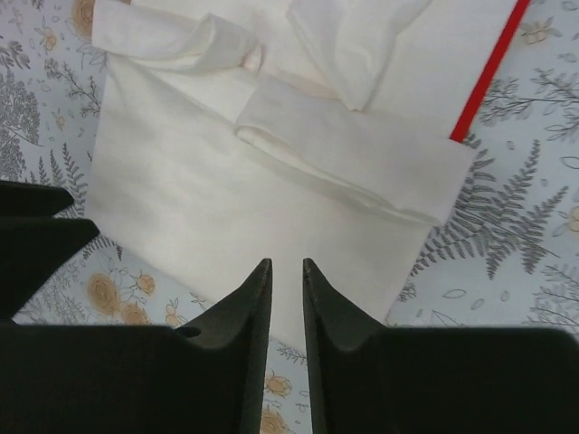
- far object the spot at pixel (x=481, y=189) vs the spot at pixel (x=291, y=365): The spot at pixel (x=291, y=365).
- the spot at pixel (x=99, y=200) range from camera: 0.29m.
- the spot at pixel (x=538, y=240) camera depth: 0.19m.
- camera-to-spot at pixel (x=461, y=111) distance: 0.18m.
- camera-to-spot at pixel (x=317, y=296) distance: 0.10m.
- the spot at pixel (x=59, y=308) distance from the spot at pixel (x=317, y=296): 0.36m.
- the spot at pixel (x=461, y=111) / the spot at pixel (x=538, y=240) distance: 0.08m.
